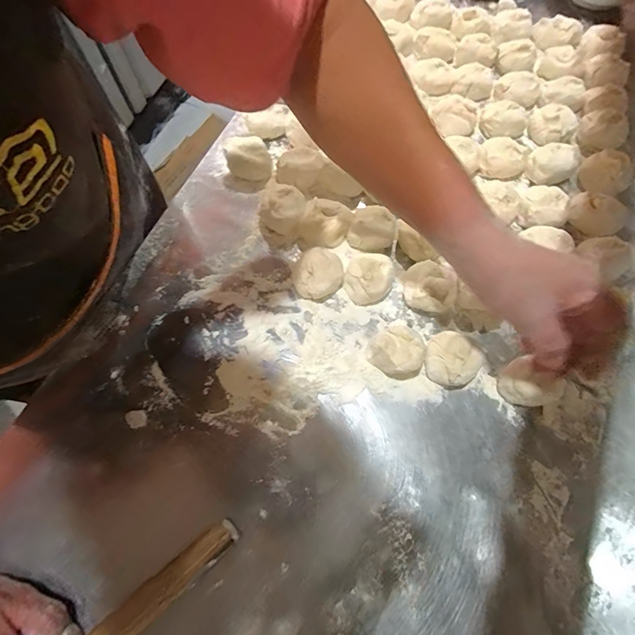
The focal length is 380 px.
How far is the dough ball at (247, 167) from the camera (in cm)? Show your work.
Edge pixels: (247, 136), (247, 192)
Physical span ≈ 6.7 cm
Apparent span = 192 − 136 = 56 px
Distance = focal length × physical span ÷ apparent span = 380 × 6.7 ÷ 56 = 45.5 cm
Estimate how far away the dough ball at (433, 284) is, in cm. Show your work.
Edge pixels: (430, 260), (430, 314)
Physical span ≈ 5.7 cm
Apparent span = 314 − 260 = 54 px
Distance = focal length × physical span ÷ apparent span = 380 × 5.7 ÷ 54 = 40.1 cm
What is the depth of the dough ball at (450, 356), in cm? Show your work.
Edge pixels: (424, 360), (484, 360)
Physical span ≈ 5.6 cm
Apparent span = 484 − 424 = 60 px
Distance = focal length × physical span ÷ apparent span = 380 × 5.6 ÷ 60 = 35.5 cm
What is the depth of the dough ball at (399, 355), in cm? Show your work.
Edge pixels: (366, 350), (426, 350)
Physical span ≈ 5.6 cm
Apparent span = 426 − 366 = 60 px
Distance = focal length × physical span ÷ apparent span = 380 × 5.6 ÷ 60 = 35.5 cm
